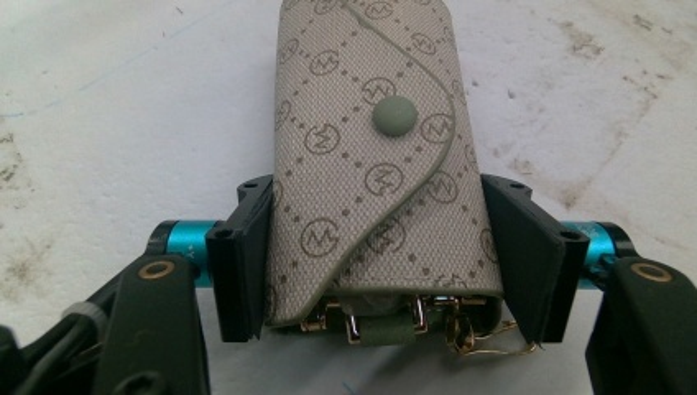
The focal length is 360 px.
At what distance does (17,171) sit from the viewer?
122mm

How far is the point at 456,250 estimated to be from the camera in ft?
0.233

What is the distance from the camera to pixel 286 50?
9.3 centimetres

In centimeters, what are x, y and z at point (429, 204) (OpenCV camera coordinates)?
(1.7, 0.2, 7.3)

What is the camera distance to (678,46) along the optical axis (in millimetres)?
144

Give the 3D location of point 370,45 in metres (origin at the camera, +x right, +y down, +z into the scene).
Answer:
(0.006, -0.037, 0.087)

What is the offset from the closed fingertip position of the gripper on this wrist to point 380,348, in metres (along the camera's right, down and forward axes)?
(-0.002, 0.034, -0.017)

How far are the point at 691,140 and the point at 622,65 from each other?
3.8 cm

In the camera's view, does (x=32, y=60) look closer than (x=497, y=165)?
No

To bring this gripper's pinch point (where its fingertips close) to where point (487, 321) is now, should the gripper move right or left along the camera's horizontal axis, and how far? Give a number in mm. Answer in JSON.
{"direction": "right", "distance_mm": 20}

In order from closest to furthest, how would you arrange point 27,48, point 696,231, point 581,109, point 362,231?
point 362,231, point 696,231, point 581,109, point 27,48

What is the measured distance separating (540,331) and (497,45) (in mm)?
120

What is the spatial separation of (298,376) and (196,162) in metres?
0.077

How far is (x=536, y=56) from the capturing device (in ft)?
0.468

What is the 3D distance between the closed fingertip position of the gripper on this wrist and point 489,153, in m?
0.044

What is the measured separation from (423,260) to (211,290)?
56mm

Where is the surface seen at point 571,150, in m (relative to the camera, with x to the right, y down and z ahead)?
(0.077, -0.016, 0.121)

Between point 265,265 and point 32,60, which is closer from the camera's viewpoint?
point 265,265

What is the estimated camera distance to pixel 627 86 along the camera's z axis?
13.5cm

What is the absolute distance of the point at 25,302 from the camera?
101 mm

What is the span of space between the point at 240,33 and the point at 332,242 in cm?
12.3

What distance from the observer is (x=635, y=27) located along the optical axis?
15.0 centimetres

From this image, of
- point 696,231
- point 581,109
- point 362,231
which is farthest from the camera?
point 581,109

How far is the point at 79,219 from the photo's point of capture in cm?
11.3

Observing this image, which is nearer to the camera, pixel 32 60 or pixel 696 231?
pixel 696 231

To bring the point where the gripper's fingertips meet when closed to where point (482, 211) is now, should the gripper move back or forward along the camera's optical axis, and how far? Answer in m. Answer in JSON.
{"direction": "back", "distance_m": 0.034}
